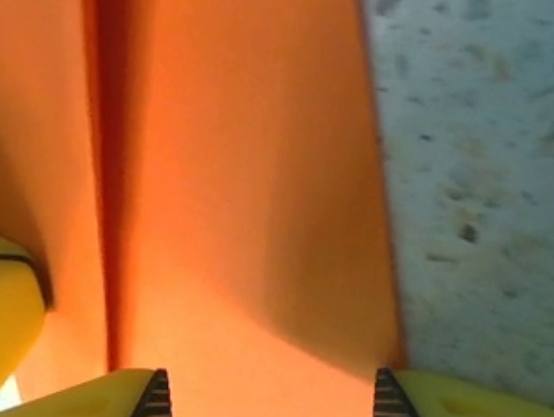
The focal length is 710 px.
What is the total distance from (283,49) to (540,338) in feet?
0.146

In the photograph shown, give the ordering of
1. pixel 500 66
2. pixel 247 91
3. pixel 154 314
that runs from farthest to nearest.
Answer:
pixel 154 314 → pixel 247 91 → pixel 500 66

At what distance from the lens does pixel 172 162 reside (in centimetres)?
10.5

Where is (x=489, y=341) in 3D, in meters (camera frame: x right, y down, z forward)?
(0.025, 0.015, 0.085)

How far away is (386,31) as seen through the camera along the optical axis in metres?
0.077

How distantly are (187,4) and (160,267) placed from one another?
0.044 metres

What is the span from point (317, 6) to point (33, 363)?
4.26 inches

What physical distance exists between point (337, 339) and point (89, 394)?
0.112ft

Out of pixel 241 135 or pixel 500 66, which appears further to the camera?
pixel 241 135

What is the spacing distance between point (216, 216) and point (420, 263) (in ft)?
0.104

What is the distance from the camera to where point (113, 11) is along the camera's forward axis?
100 mm

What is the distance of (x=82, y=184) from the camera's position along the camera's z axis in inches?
4.67

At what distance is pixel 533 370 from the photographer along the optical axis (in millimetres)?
83

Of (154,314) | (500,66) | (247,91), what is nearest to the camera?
(500,66)

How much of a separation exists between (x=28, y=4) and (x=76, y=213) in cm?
3.6

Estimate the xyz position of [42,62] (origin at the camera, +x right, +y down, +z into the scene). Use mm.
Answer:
(-38, -24, 113)

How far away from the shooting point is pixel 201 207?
0.344ft

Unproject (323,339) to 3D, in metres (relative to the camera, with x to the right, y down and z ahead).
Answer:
(0.006, 0.018, 0.101)

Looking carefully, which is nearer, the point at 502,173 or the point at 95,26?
the point at 502,173

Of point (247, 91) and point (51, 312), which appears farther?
point (51, 312)

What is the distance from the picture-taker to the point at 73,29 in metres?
0.105

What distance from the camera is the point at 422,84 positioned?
0.253ft

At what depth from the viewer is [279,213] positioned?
0.316 feet
